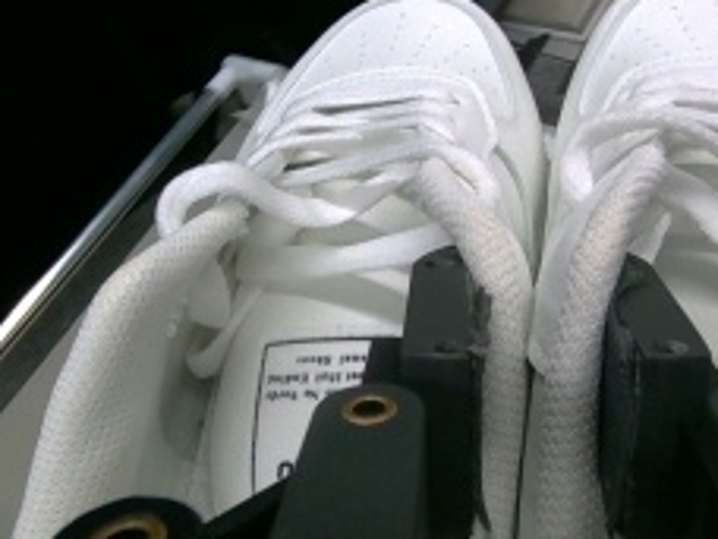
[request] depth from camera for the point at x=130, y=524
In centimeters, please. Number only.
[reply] 6.3
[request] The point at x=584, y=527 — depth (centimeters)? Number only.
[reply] 8.5
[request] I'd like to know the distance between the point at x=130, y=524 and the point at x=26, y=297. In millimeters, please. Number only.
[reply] 296
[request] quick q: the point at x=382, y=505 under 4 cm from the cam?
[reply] no
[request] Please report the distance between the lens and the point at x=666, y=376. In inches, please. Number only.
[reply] 2.8
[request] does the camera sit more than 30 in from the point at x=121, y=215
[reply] no
